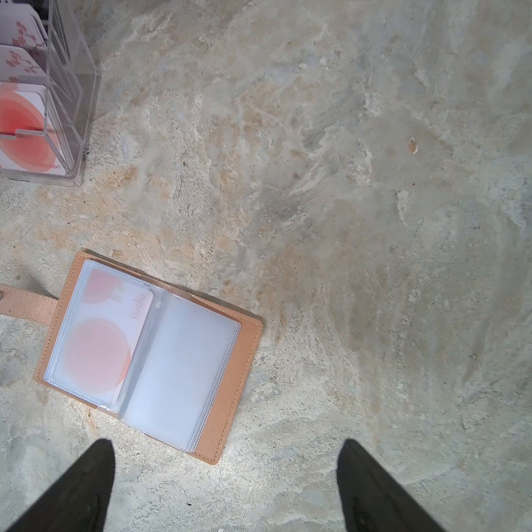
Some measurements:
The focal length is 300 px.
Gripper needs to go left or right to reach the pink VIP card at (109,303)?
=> left
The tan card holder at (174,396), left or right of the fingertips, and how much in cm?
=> left 3.8
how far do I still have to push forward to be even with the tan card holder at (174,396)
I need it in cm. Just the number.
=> 10.7
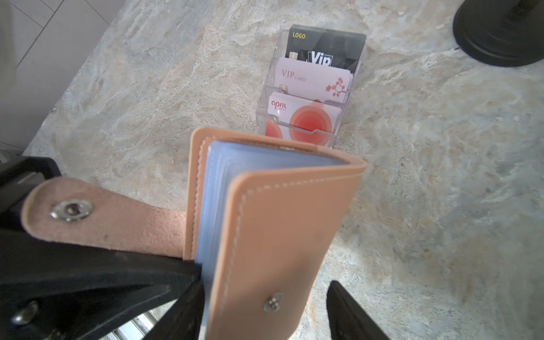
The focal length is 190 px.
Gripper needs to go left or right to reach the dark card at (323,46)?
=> right
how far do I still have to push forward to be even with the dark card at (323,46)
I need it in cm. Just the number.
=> 20.5
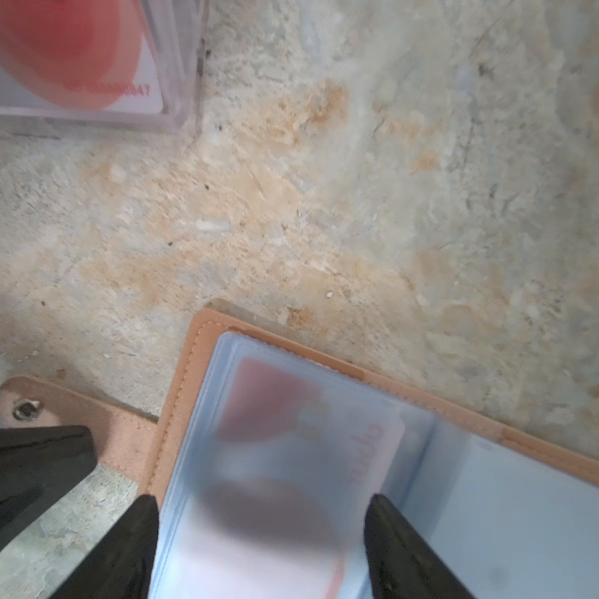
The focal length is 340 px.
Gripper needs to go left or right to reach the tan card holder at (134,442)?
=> left
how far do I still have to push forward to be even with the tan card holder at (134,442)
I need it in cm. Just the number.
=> 2.8
